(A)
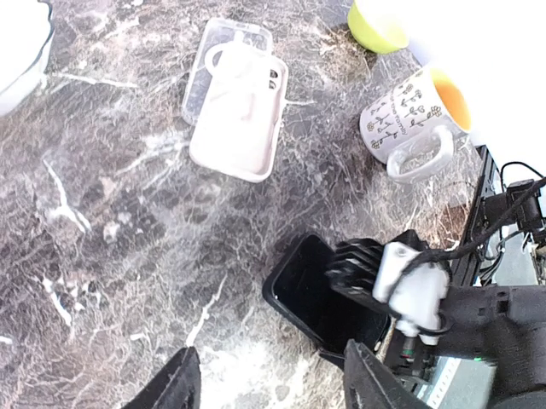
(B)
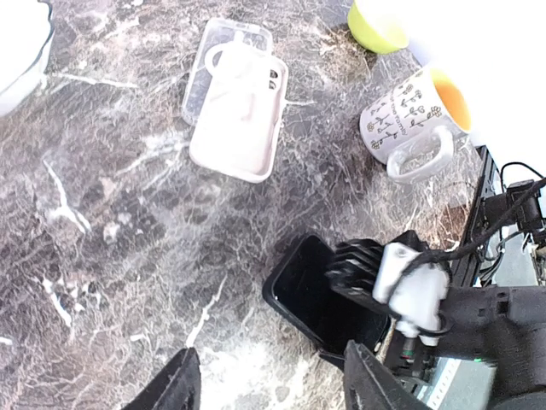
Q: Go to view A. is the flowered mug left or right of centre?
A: right
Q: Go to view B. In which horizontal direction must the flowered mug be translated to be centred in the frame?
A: left
